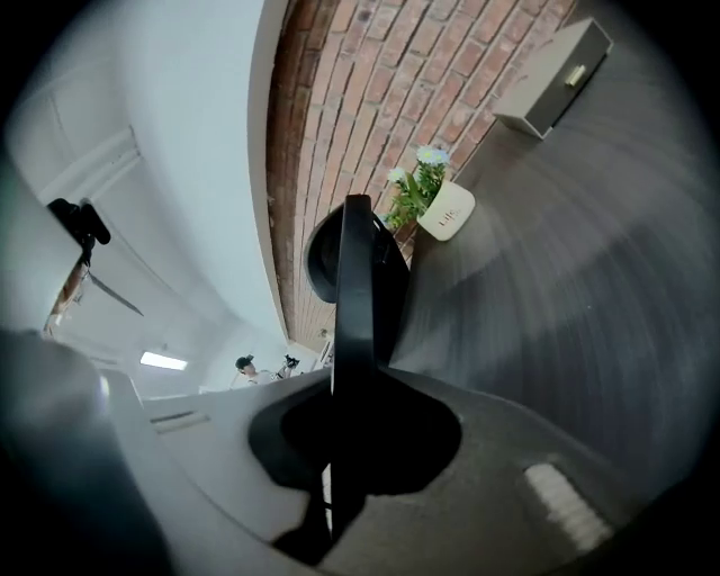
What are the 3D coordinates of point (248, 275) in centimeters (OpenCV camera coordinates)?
(-89.3, -6.4, 121.4)

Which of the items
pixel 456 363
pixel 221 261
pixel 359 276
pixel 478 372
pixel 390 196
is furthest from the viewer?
pixel 221 261

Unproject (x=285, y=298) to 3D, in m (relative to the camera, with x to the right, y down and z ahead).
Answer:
(-0.781, 0.161, 1.681)

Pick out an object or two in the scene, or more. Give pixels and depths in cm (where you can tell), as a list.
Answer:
- plant pot (441, 205): 29.8 cm
- bench (585, 316)
- grey box (552, 77)

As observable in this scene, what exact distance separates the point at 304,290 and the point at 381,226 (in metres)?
1.110

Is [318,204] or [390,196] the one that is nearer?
[390,196]

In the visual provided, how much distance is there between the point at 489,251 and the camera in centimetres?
20.7

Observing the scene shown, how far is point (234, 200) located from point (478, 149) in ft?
3.087

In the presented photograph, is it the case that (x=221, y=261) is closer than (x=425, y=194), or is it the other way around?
(x=425, y=194)

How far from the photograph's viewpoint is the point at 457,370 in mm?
173

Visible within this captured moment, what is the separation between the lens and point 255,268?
1070mm

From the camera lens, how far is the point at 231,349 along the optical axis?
282.4 cm

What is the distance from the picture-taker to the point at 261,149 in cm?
47.5

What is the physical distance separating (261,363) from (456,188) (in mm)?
4019

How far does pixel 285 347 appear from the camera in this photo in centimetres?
343.0

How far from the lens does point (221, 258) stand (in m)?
1.171

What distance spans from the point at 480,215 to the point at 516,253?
13.7cm

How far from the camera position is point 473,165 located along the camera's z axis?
1.142ft
